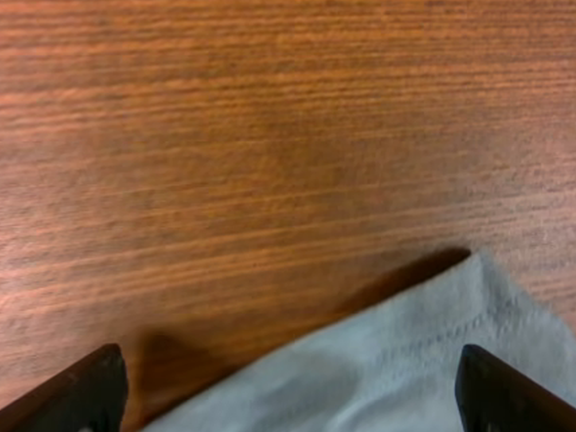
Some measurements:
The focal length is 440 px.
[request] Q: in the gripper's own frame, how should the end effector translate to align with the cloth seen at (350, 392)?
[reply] 0.016 m right and 0.025 m down.
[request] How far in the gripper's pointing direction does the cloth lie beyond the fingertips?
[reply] 0.015 m.
